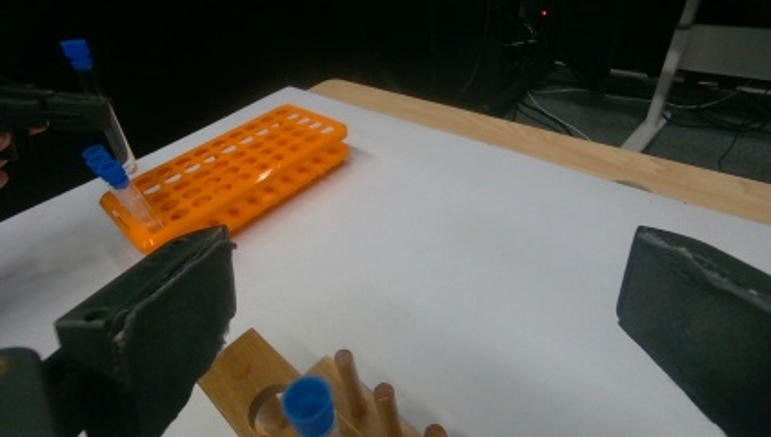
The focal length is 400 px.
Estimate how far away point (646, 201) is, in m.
0.363
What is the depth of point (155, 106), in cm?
108.8
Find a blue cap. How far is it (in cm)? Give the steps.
Position in the image: (306, 399)
Opposite edges: (282, 406), (333, 406)
Apparent size = 333 - 282 = 51 px
Real size ~ 1.7 cm
Distance = focal length * real size / apparent size = 400 * 1.7 / 51 = 13.3 cm
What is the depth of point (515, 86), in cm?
180.2
